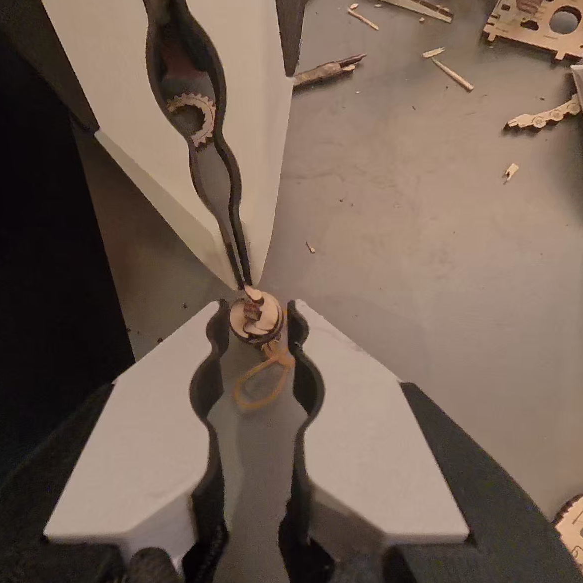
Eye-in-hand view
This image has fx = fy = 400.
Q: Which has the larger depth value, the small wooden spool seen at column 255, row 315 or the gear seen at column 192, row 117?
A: the gear
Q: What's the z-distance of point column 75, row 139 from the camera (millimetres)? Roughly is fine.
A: 226 mm
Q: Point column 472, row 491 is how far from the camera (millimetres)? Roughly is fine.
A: 68 mm
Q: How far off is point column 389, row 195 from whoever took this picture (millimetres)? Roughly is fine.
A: 203 mm
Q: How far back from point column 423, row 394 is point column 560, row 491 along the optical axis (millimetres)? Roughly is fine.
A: 62 mm
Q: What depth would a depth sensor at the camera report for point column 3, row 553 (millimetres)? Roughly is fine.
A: 52 mm
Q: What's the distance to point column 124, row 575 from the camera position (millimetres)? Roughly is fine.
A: 56 mm
